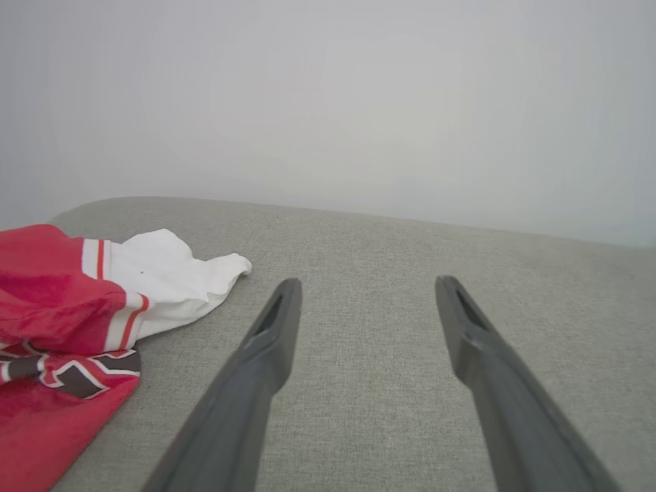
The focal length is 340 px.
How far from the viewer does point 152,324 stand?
9.73 inches

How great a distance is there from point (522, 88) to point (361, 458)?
530mm

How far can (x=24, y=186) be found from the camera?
24.18 inches

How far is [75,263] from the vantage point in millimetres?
256

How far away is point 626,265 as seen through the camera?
0.376 metres

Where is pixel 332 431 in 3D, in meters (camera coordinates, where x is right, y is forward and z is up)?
(0.003, 0.208, -0.113)

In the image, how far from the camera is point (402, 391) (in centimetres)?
22.7

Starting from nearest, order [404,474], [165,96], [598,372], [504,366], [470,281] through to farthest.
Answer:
[504,366] → [404,474] → [598,372] → [470,281] → [165,96]

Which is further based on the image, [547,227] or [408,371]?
[547,227]

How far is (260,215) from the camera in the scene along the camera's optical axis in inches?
16.94

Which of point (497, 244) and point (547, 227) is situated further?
point (547, 227)

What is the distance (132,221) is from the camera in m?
0.415

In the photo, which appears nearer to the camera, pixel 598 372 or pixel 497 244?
pixel 598 372

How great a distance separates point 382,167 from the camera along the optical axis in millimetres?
553

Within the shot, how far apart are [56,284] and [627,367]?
1.349ft

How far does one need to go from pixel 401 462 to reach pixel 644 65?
2.131 feet

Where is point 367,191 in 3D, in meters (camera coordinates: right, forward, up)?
(0.069, 0.579, 0.094)

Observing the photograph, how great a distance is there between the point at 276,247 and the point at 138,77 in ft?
1.155

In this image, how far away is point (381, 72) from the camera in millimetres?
471

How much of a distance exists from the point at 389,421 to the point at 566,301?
227 millimetres

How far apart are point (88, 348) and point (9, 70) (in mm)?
531

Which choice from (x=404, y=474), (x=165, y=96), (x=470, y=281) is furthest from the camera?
(x=165, y=96)

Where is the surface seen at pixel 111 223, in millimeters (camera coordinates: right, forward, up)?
(-244, 408, 26)
